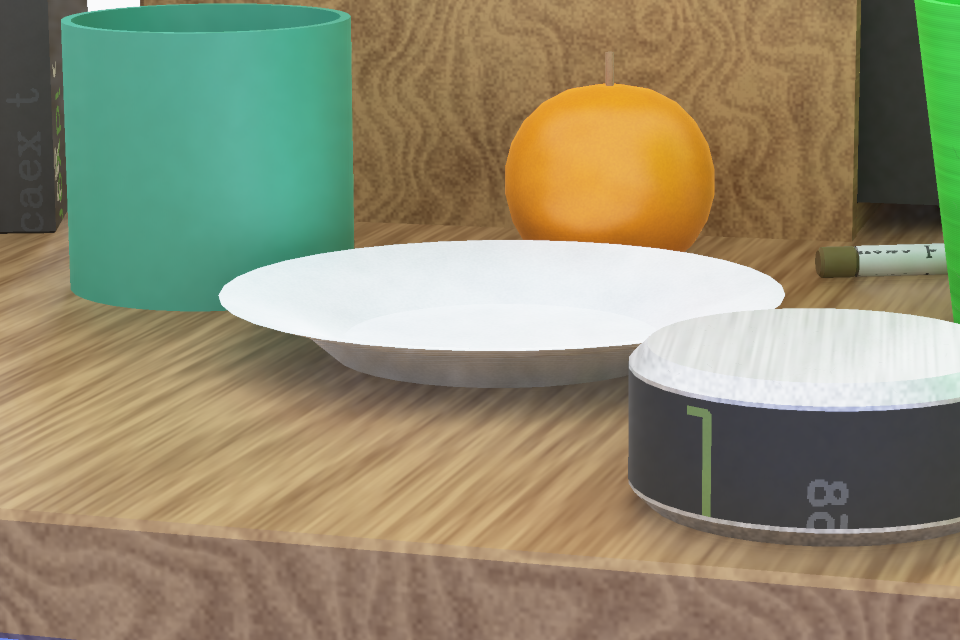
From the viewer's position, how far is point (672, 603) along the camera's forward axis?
1.960 feet

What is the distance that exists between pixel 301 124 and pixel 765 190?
0.182 meters

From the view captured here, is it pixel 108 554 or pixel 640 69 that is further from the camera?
pixel 640 69

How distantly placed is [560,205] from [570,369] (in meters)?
0.128

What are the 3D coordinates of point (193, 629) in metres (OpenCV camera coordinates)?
(-0.062, 0.067, 0.632)

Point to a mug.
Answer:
[203,147]

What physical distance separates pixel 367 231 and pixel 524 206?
0.376 feet

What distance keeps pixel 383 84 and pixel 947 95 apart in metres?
0.250

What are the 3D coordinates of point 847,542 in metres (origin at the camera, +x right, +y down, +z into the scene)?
(0.076, 0.046, 0.607)

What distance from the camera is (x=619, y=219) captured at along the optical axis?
864mm

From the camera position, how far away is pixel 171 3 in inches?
39.38

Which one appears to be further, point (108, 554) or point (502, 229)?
point (502, 229)

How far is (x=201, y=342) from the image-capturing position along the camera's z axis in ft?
2.655

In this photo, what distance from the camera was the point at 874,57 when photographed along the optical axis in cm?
95.8

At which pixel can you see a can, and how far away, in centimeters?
(800, 426), 60.0 centimeters

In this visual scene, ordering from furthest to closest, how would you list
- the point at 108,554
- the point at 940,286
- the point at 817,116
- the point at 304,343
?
the point at 817,116 → the point at 940,286 → the point at 304,343 → the point at 108,554

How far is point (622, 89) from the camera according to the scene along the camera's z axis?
882 millimetres

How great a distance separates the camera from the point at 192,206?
0.845m

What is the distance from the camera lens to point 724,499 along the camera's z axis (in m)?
0.610
